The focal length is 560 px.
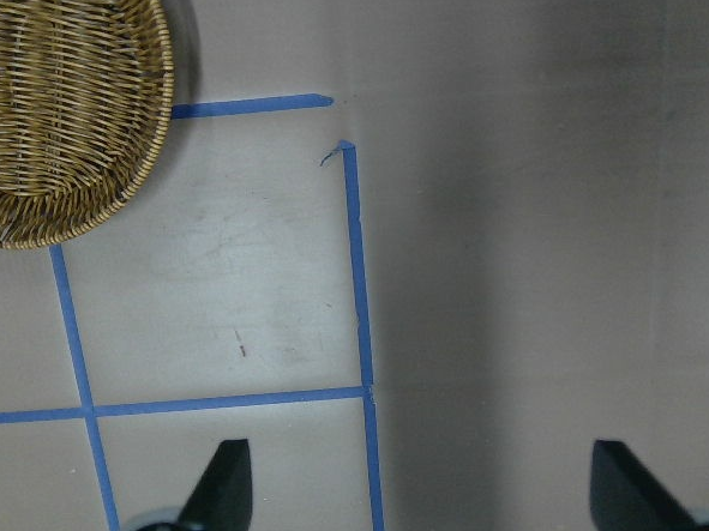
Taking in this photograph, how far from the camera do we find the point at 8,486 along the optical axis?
0.509 m

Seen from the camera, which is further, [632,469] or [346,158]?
[346,158]

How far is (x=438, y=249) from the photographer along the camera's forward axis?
17.61 inches

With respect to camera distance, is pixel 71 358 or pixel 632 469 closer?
pixel 632 469

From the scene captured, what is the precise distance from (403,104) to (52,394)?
38.2 cm

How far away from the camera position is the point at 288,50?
1.353 feet

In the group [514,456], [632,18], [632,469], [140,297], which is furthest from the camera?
[514,456]

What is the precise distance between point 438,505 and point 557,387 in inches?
6.05

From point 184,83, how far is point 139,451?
316 mm

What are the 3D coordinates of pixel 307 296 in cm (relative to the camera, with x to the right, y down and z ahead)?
(-3.8, 2.6, 45.9)

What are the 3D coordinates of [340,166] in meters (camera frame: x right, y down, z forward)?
(-0.011, -0.077, 0.432)

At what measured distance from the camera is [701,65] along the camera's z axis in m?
0.408

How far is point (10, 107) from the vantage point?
42.2 cm

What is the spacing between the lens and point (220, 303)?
0.462 m

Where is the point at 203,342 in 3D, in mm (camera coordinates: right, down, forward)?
(-126, 64, 471)

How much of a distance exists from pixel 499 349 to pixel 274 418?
0.203 metres

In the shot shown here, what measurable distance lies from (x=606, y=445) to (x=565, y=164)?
1.117 feet

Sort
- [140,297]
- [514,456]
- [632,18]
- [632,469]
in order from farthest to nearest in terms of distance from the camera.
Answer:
[514,456], [140,297], [632,18], [632,469]

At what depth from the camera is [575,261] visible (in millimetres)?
447

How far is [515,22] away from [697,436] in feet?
1.274

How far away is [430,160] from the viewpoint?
430 mm

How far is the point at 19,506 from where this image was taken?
51.4 centimetres
